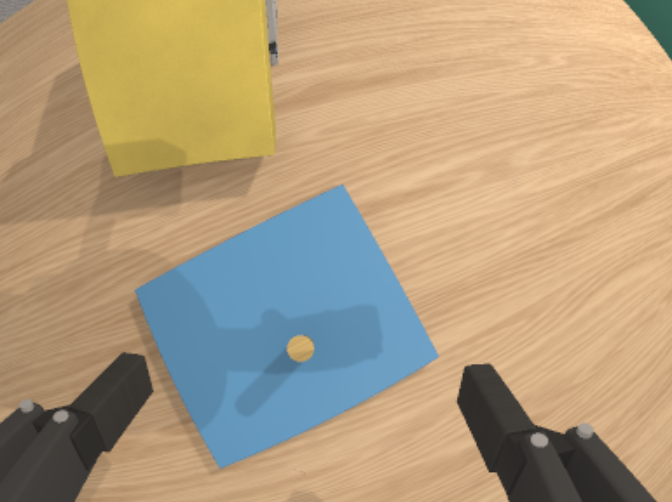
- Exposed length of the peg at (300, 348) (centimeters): 3
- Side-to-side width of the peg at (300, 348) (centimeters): 1
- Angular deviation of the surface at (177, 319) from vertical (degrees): 90
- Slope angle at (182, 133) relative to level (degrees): 55
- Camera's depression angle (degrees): 76
